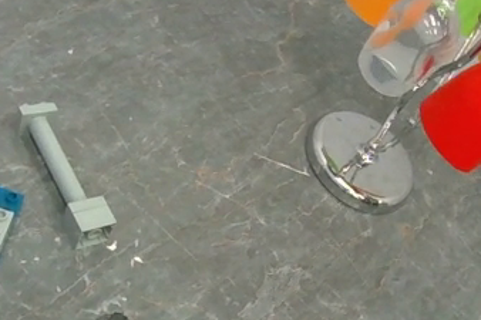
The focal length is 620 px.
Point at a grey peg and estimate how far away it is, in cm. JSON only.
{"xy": [90, 219], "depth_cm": 51.5}
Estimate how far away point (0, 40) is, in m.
0.60
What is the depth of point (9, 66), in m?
0.59
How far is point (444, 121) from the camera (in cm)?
54.3
